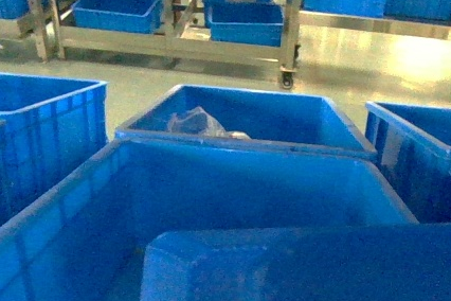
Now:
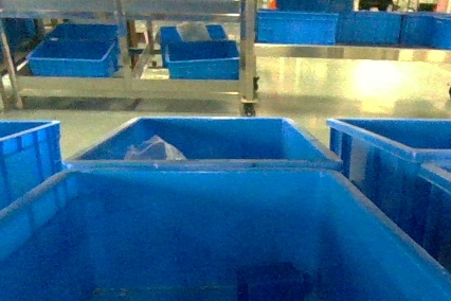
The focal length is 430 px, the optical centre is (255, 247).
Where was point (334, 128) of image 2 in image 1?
[372, 113]
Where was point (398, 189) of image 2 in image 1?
[427, 182]
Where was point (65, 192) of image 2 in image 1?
[118, 160]
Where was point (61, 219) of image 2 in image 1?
[114, 185]
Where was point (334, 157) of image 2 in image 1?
[369, 146]
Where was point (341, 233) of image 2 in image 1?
[367, 222]
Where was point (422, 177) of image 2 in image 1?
out of view
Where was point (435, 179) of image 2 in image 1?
out of view
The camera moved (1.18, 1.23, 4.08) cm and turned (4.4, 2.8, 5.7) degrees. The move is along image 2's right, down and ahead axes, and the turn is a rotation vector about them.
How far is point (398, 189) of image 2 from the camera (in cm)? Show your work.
Same point in image 1: (427, 182)
Lens distortion: small
With the camera's turn undone = (427, 182) rotated by (-4.4, -2.8, -5.7) degrees = (396, 201)
Disparity in y = 201 - 189 = 12 px
Pixels from centre = 201 - 247 = -46 px
Depth = (focal length × move down - pixels from centre × move ahead) / disparity = (430 × 1.23 - (-46) × 4.08) / 12 = (528.9 - (-187.68)) / 12 = 716.58 / 12 = 59.7 cm
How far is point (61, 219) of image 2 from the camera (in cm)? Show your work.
Same point in image 1: (114, 185)
Lens distortion: small
With the camera's turn undone = (114, 185) rotated by (-4.4, -2.8, -5.7) degrees = (88, 233)
Disparity in x = 88 - 61 = 27 px
Pixels from centre = 88 - 255 = -167 px
Depth = (focal length × move right - pixels from centre × move ahead) / disparity = (430 × 1.18 - (-167) × 4.08) / 27 = (507.4 - (-681.36)) / 27 = 1188.76 / 27 = 44.0 cm
